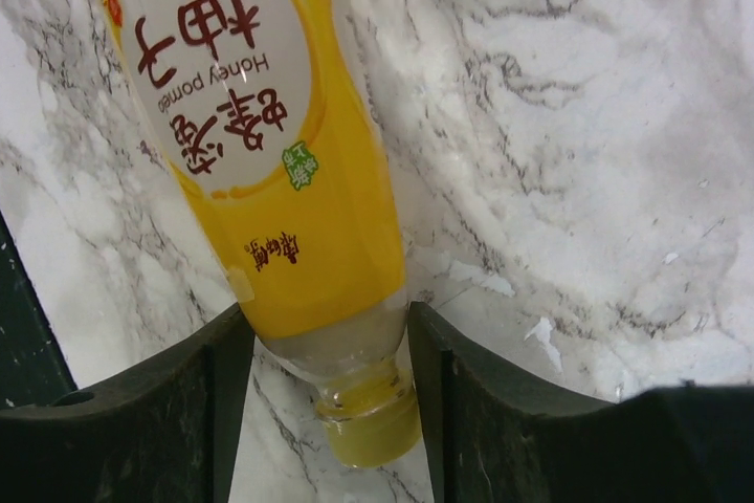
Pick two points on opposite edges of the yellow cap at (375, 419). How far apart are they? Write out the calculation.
Real size ≈ 2.4 cm
Edge pixels: (355, 386), (398, 457)
Size in the image = sqrt((398 - 355)^2 + (457 - 386)^2) = 83 px
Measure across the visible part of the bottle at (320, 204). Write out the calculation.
Real size ≈ 4.7 cm
Edge pixels: (210, 243), (389, 180)
Size in the image = sqrt((389 - 210)^2 + (243 - 180)^2) = 190 px
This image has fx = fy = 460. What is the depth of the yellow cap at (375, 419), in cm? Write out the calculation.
Distance = focal length * real size / size in the image = 460 * 2.4 / 83 = 13.3 cm
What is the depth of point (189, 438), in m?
0.087
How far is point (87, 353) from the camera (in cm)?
18.4
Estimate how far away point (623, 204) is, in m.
0.139
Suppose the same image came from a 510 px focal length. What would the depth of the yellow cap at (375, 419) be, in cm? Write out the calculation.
Distance = focal length * real size / size in the image = 510 * 2.4 / 83 = 14.7 cm
